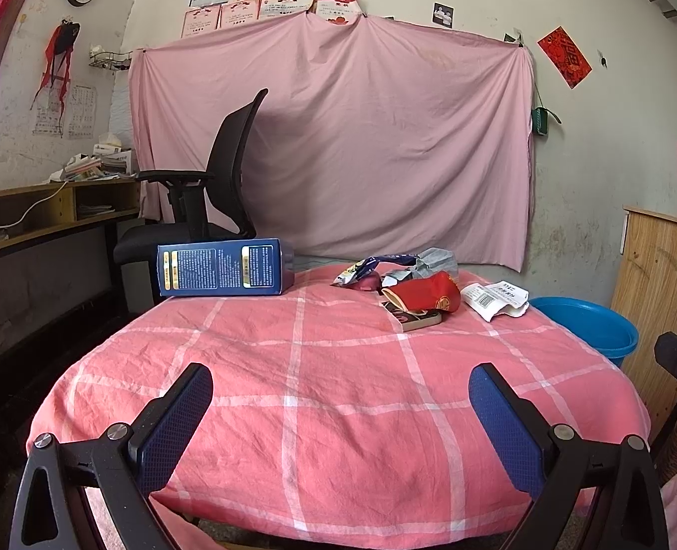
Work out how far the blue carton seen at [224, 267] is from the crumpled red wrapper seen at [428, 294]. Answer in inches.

10.2 inches

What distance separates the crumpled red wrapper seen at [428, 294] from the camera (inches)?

12.5 inches

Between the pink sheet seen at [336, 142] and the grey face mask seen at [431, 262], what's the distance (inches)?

36.5 inches

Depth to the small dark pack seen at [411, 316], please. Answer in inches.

12.4 inches

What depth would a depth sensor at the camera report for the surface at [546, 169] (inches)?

47.5 inches

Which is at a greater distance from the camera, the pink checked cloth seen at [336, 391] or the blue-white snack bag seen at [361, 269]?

the blue-white snack bag

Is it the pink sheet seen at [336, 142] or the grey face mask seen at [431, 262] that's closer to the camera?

the grey face mask

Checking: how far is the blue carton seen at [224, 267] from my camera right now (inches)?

15.2 inches

